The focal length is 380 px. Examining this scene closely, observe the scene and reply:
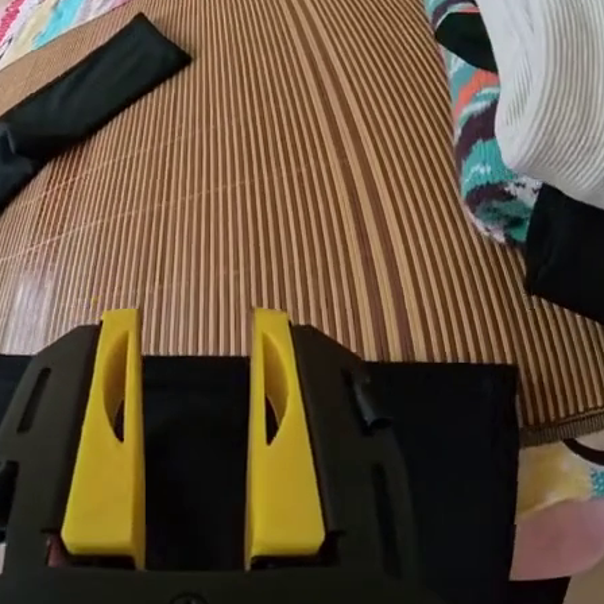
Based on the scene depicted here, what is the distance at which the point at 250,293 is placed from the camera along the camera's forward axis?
282 millimetres

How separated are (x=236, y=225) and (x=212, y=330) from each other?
3.64 inches

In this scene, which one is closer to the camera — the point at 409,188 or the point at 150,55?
the point at 409,188

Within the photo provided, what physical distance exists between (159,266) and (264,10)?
0.405 m

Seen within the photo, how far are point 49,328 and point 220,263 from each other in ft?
0.587

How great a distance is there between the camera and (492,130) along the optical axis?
8.63 inches

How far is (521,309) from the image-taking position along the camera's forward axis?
0.252 m

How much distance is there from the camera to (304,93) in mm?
359

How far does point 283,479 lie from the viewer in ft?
0.231

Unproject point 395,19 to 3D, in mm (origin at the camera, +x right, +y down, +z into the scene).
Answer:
(134, -330, 387)

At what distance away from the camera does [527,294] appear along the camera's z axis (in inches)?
10.12

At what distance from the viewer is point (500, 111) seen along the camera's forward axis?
21.5cm

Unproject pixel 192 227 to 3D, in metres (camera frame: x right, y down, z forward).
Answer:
(-0.093, -0.066, 0.316)

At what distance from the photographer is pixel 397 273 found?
0.273m

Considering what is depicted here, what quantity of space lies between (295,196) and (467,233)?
13.8 cm

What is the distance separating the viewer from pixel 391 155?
314mm

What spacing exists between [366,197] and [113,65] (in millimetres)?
416

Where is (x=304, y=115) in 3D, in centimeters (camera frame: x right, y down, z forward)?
(1.0, -17.8, 34.6)

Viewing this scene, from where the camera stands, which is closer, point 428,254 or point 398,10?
point 428,254

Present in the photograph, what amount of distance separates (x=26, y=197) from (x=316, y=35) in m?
0.415
